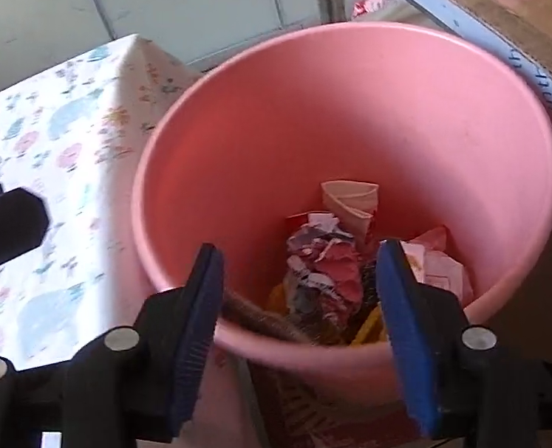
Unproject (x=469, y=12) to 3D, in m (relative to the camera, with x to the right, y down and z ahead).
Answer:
(0.121, -0.128, 0.241)

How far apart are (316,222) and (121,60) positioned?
0.197 m

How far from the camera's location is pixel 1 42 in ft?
2.798

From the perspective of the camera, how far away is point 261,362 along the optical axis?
6.92 inches

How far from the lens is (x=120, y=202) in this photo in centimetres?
24.5

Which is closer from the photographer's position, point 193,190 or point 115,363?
point 115,363

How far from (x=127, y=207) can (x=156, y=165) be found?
2.9 centimetres

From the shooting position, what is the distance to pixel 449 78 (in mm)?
269

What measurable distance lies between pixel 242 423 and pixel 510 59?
0.877ft

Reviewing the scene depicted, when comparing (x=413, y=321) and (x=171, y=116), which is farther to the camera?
(x=171, y=116)

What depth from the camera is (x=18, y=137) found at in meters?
0.317

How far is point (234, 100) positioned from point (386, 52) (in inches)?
4.26

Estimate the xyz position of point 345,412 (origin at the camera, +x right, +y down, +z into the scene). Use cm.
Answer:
(5.7, 16.7, 37.1)

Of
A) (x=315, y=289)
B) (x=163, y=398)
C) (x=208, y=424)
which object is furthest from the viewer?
(x=315, y=289)

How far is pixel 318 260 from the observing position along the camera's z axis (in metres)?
0.318

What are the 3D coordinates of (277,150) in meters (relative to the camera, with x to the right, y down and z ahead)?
(0.001, -0.055, 0.338)

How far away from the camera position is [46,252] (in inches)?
9.61

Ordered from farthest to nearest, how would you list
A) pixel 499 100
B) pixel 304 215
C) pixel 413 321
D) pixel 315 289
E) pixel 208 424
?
pixel 304 215 > pixel 315 289 > pixel 499 100 > pixel 208 424 > pixel 413 321

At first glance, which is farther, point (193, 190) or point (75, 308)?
point (193, 190)

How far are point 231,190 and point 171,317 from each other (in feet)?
0.771

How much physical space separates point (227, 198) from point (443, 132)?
16.1 cm

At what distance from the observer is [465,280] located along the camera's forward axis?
1.111ft

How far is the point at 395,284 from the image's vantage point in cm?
10.8
